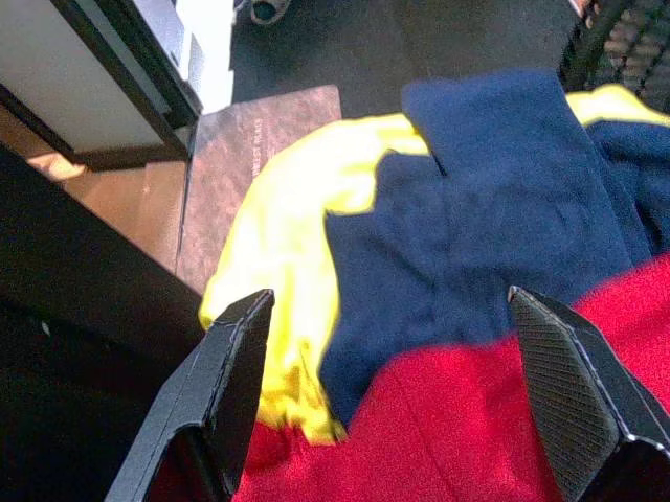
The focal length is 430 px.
Q1. Okay, pixel (216, 334) versus pixel (164, 92): which one's closer to the camera?
A1. Pixel (216, 334) is closest.

Q2. What's the distance between pixel (232, 377) and pixel (194, 139)?
A2. Straight line: 999 mm.

Q3. What's nearer the camera in this picture, pixel (232, 377) or pixel (181, 60)?
A3. Pretty sure it's pixel (232, 377).

Q4. Find the real distance, not the image one, between pixel (164, 92) and pixel (165, 176).
A4. Roughly 182 mm.

Q5. Is pixel (194, 139) farther from the camera than pixel (117, 31), or is it the other way around?
A5. My answer is pixel (194, 139).

Q6. What distance separates pixel (165, 176) from the camera?
A6. It's 954 mm away.

